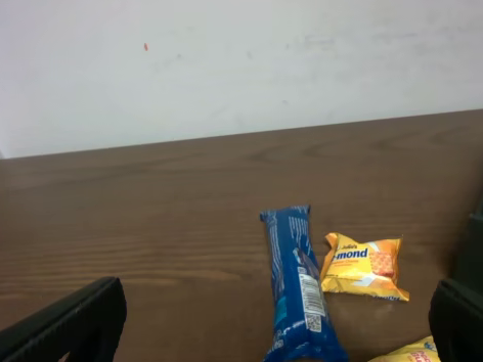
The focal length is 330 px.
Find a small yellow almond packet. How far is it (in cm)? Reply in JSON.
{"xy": [359, 268], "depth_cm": 27.7}
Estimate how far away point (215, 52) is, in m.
0.549
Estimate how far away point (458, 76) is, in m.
0.567
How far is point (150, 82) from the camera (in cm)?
57.6
